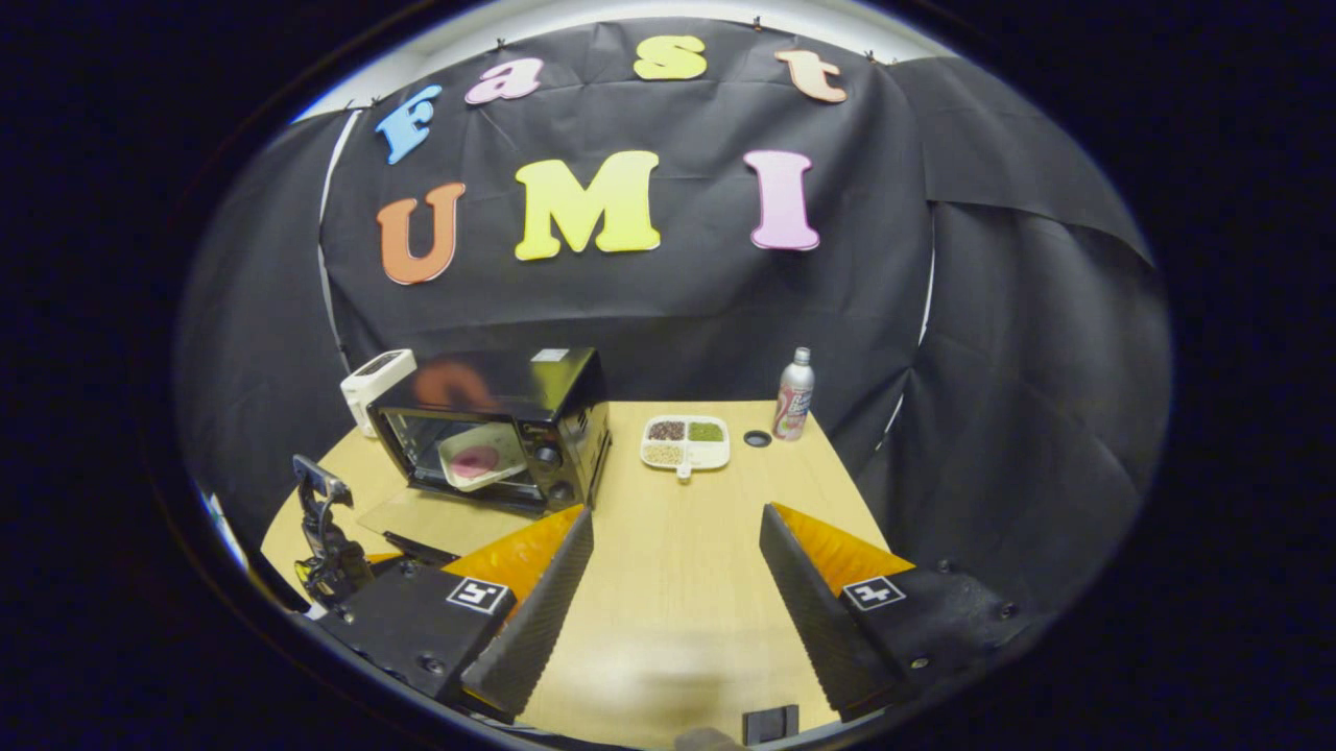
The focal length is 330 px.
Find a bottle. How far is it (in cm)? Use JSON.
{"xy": [800, 379], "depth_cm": 53.9}
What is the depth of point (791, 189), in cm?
59.8
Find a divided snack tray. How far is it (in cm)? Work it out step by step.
Pixel: (680, 452)
Endpoints: (641, 447), (729, 447)
Span in pixels = 729 - 641 = 88 px
Physical span ~ 15.5 cm
Distance from the camera = focal length * physical span / span in pixels = 330 * 15.5 / 88 = 58.1 cm
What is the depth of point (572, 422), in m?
0.395
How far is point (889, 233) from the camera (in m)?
0.617
